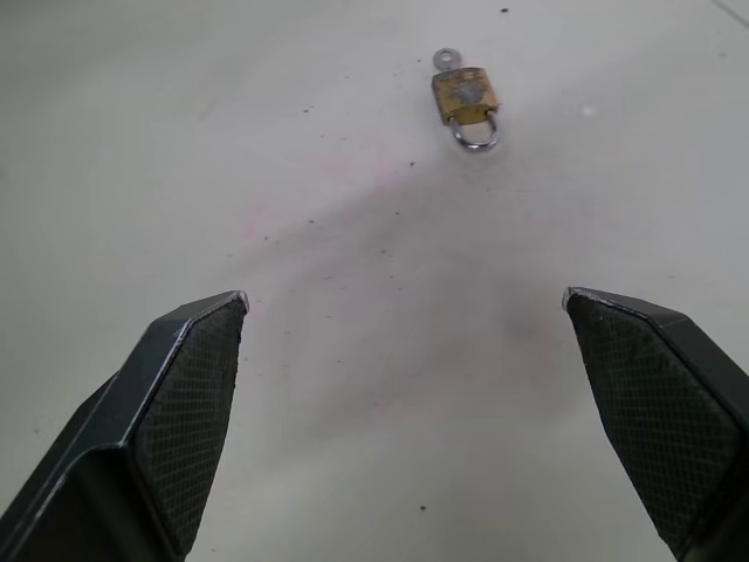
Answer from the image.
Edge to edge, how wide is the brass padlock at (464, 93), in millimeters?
Maybe 24 mm.
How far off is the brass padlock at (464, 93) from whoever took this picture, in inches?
About 7.4 in from the camera.
